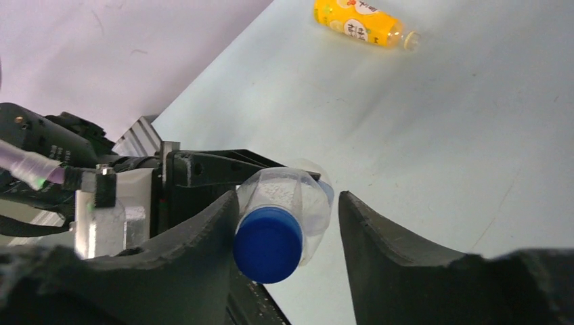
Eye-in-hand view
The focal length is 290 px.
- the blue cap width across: 2.7 centimeters
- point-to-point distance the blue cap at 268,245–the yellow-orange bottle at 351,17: 51.1 centimeters
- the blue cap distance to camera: 11.4 centimeters
